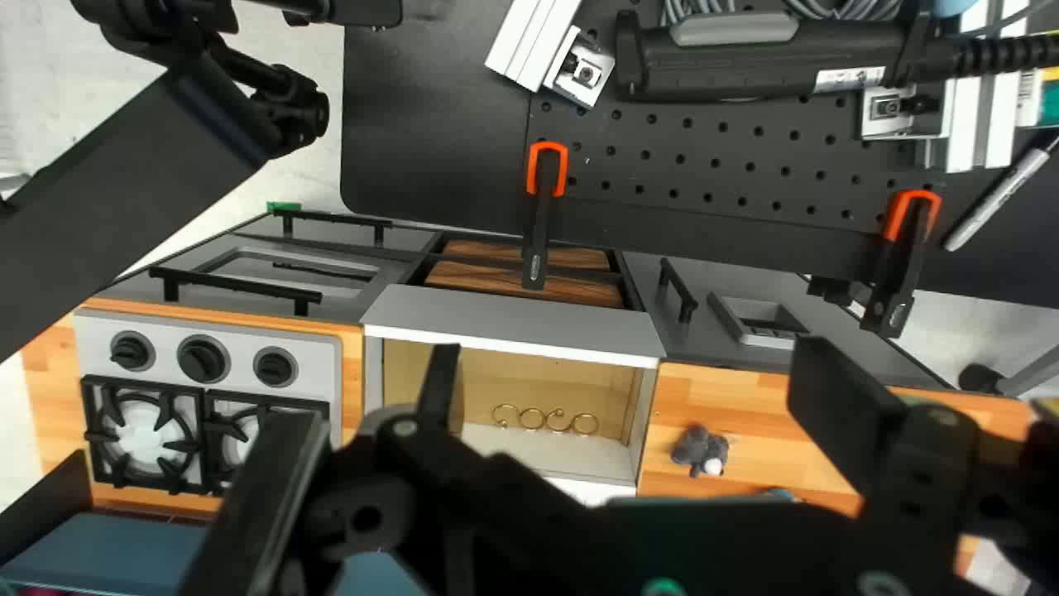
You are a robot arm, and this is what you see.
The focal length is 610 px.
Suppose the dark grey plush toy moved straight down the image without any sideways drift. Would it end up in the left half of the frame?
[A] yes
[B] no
B
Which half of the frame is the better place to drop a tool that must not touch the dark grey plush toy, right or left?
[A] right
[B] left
B
